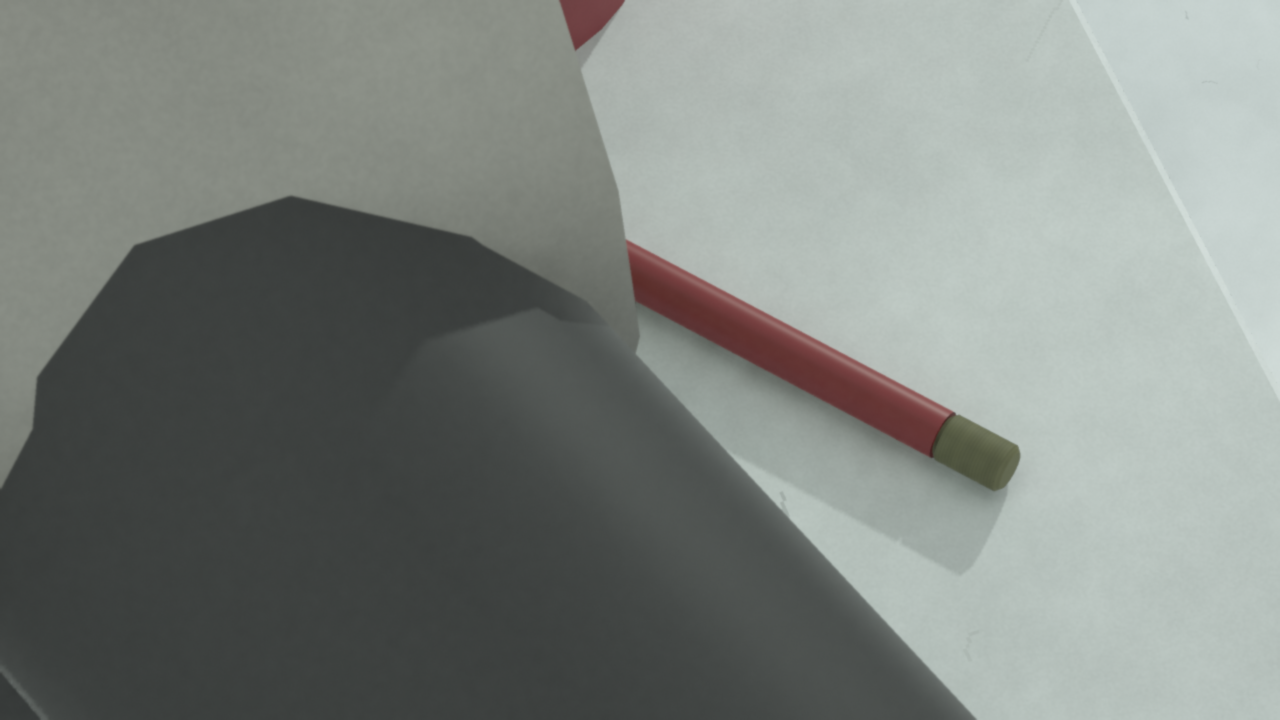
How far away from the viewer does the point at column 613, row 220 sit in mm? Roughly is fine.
587 mm
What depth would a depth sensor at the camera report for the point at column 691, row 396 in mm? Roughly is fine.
986 mm
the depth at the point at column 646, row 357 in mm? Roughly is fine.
991 mm
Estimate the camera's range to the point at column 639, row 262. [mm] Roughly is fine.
991 mm
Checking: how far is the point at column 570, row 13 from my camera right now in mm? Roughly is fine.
1020 mm
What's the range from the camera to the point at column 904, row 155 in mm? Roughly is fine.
1017 mm
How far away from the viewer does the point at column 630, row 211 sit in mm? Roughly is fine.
1010 mm
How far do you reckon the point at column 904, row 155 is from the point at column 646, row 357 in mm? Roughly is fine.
69 mm
